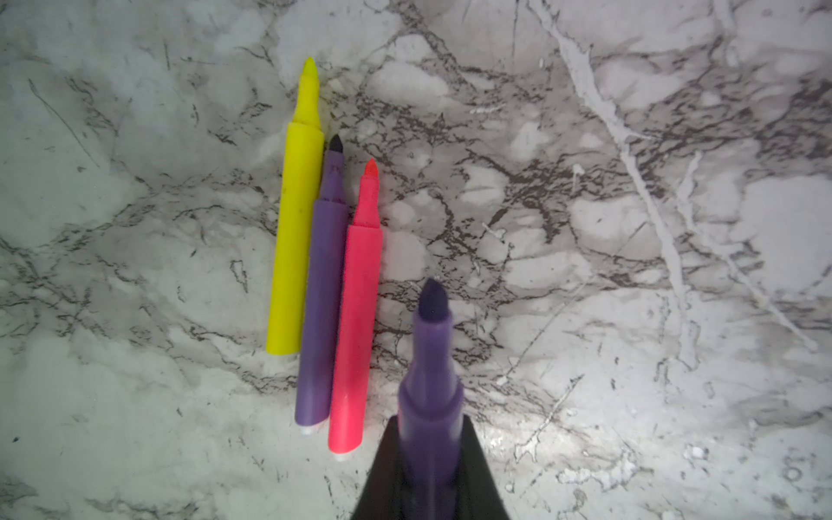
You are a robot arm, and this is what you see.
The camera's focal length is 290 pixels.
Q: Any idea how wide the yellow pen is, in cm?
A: about 1.3 centimetres
